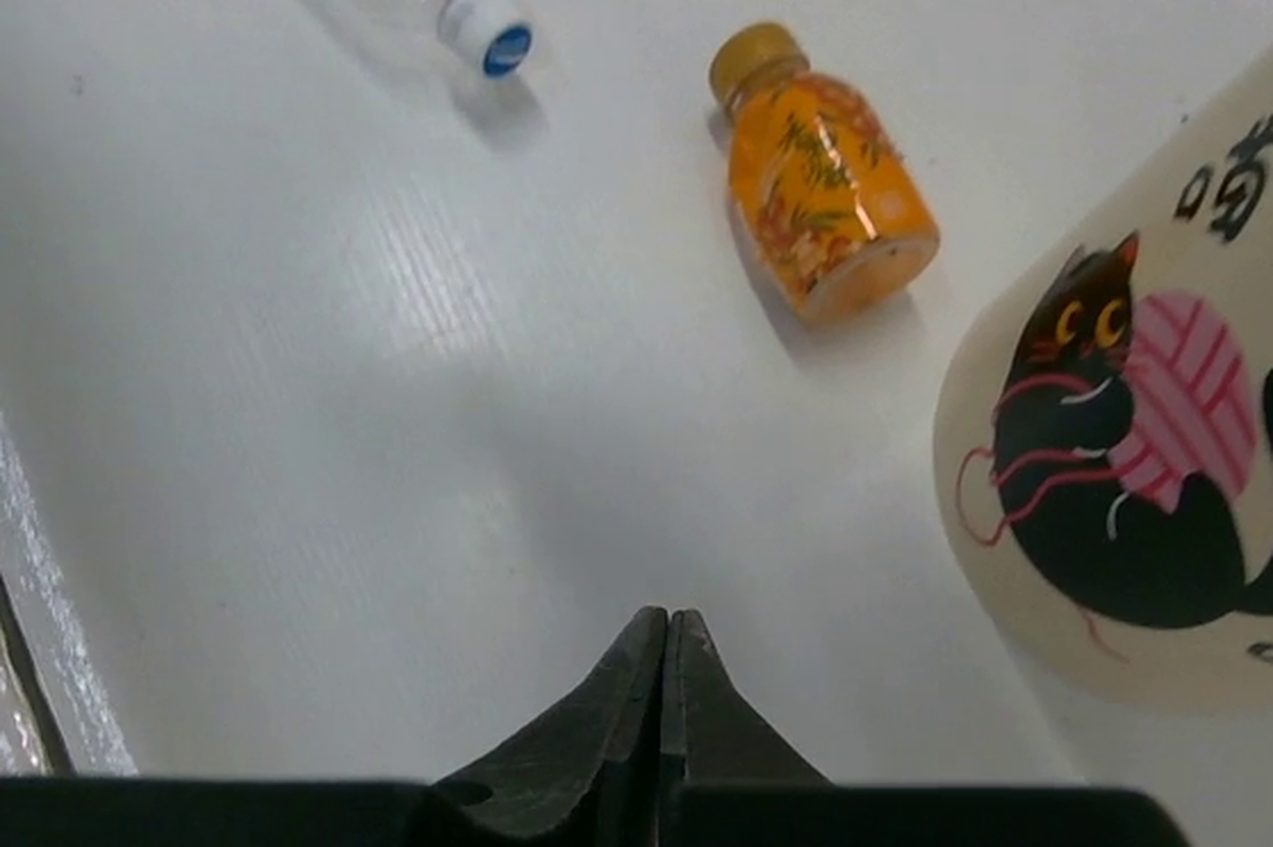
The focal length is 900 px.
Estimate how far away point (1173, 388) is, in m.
0.236
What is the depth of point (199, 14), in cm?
36.5
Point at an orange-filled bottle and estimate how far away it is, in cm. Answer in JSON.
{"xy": [832, 208], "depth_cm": 33.1}
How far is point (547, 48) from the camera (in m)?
0.388
